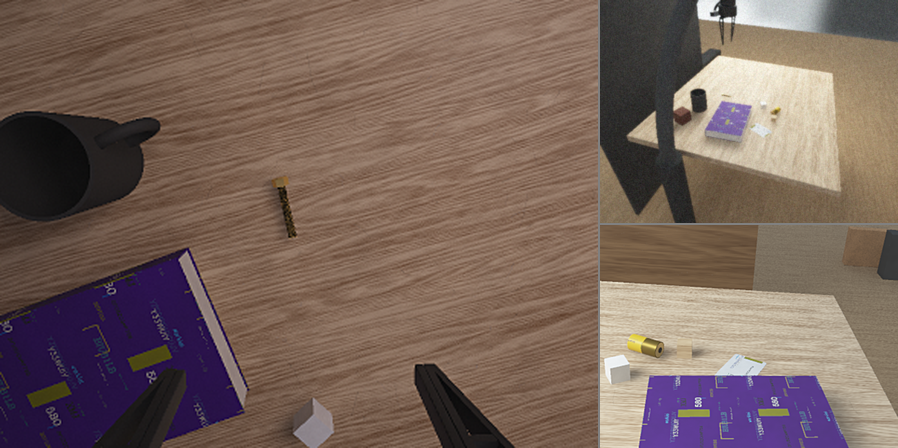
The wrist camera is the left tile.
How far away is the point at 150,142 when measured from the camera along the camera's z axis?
37.9cm

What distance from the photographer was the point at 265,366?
419 mm

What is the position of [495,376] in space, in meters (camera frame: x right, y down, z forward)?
(0.194, 0.151, 0.420)

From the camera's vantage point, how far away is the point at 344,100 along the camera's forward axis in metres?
0.370

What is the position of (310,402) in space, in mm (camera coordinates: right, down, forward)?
(11, 172, 420)

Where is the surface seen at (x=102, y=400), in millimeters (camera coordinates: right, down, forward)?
(-170, 153, 388)

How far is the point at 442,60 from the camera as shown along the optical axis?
36.2cm

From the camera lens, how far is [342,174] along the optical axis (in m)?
0.383

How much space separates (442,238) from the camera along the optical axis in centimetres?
39.3

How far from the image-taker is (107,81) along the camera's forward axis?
0.369m

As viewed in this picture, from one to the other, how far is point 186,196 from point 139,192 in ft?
0.136

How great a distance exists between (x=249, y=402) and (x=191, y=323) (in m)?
0.113

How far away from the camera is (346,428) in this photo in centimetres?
43.2

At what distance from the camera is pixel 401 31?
0.358 meters

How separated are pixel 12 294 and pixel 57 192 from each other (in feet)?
0.396

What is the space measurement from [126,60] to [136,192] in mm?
113
